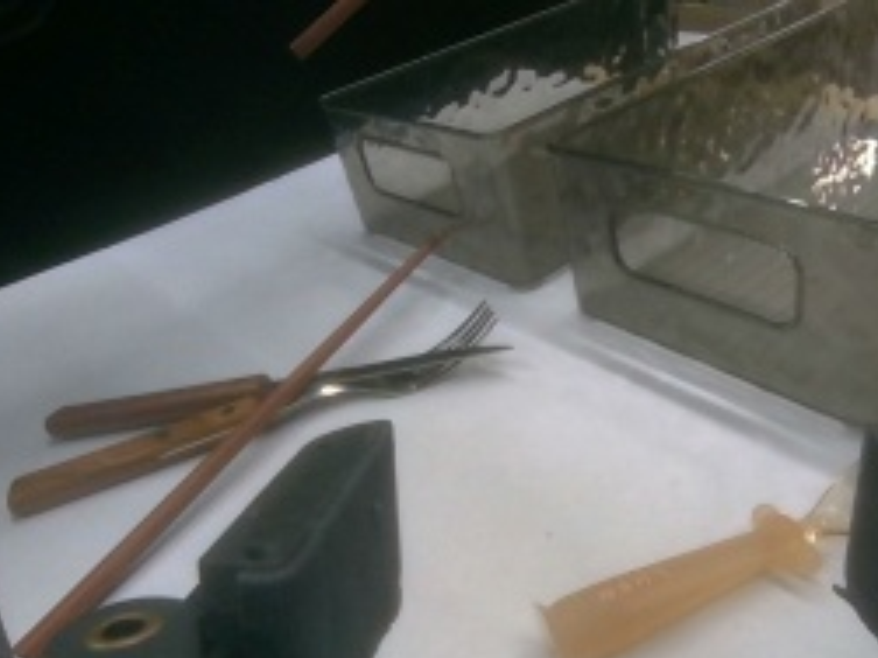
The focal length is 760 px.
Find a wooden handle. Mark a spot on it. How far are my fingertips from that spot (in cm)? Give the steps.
Where the fingertips would meet: at (615, 465), depth ≈ 11.2 cm
Wooden handle: at (145, 453), depth ≈ 29.6 cm
Forward = object depth - fingertip depth = 29.6 - 11.2 = 18.4 cm
Right of the fingertips ≈ -16.9 cm
Down from the fingertips ≈ 0.6 cm
Total distance = √(forward² + right² + down²) = √(18.4² + (-16.9)² + 0.6²) = 25.0 cm
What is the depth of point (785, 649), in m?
0.199
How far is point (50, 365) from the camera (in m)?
0.382
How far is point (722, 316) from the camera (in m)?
0.275
